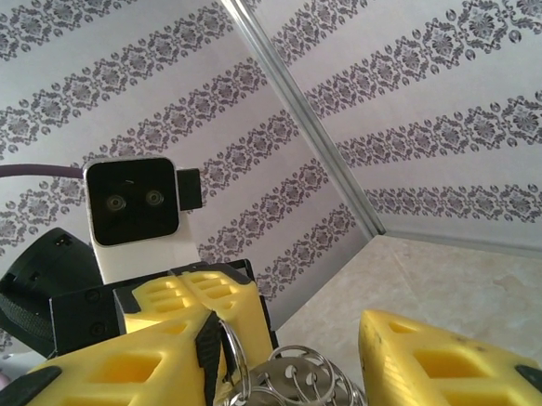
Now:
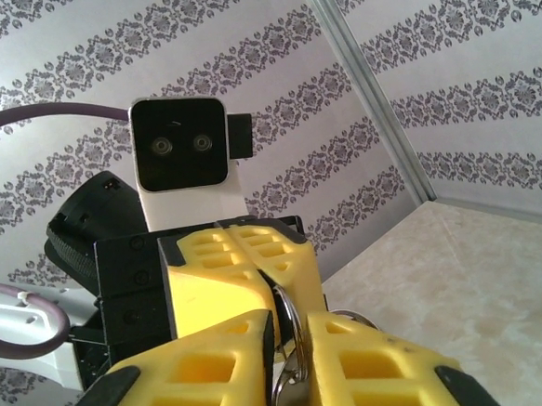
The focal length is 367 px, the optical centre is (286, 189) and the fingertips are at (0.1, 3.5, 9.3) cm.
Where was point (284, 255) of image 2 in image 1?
[230, 296]
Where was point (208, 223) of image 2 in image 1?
[162, 272]
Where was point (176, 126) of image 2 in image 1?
[129, 185]
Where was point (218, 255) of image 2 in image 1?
[171, 301]
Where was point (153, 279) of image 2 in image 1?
[109, 329]
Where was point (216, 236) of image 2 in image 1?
[169, 283]
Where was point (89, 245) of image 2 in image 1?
[41, 303]
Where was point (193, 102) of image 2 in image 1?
[145, 162]
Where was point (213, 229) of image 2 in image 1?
[166, 277]
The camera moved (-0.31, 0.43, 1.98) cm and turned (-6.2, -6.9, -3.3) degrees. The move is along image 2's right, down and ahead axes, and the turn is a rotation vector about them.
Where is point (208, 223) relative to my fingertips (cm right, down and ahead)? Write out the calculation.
Same point in image 1: (162, 272)
Lens distortion: small
Corrected for the turn = (162, 272) rotated by (6.2, 6.9, 3.3) degrees = (208, 223)
Shift in x = 208 - 208 = 0 px, too small to triangulate
Estimated depth ≈ 18.1 cm
Right of the camera = (x - centre x) * depth / focal length = (208 - 286) * 18.1 / 367 = -3.8 cm
Down from the camera = (y - centre y) * depth / focal length = (223 - 189) * 18.1 / 367 = 1.7 cm
From the fingertips = (right, down, depth) - fingertips = (-3.8, 1.7, 18.1) - (0.1, 3.5, 9.3) = (-3.9, -1.8, 8.8) cm
Is that point where the fingertips would close? no
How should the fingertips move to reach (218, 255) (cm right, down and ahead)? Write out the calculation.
Same point in image 1: (171, 301)
Lens distortion: small
Corrected for the turn = (171, 301) rotated by (6.2, 6.9, 3.3) degrees = (215, 251)
Shift in y = 251 - 255 = -4 px, too small to triangulate
Estimated depth ≈ 12.3 cm
Right of the camera = (x - centre x) * depth / focal length = (218 - 286) * 12.3 / 367 = -2.3 cm
Down from the camera = (y - centre y) * depth / focal length = (255 - 189) * 12.3 / 367 = 2.2 cm
From the fingertips = (right, down, depth) - fingertips = (-2.3, 2.2, 12.3) - (0.1, 3.5, 9.3) = (-2.4, -1.3, 3.0) cm
Is that point where the fingertips would close? no
